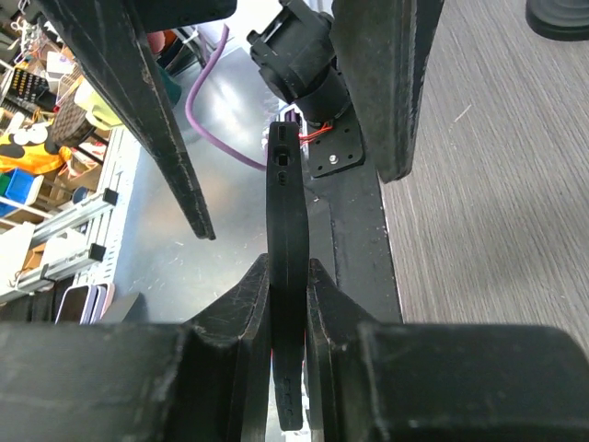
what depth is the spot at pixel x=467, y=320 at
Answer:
11.8 in
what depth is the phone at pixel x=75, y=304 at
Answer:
23.3 in
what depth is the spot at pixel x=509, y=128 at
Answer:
13.5 in
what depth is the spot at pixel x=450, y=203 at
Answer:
13.6 in
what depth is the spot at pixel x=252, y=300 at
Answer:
3.6 in
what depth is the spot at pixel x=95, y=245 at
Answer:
24.8 in
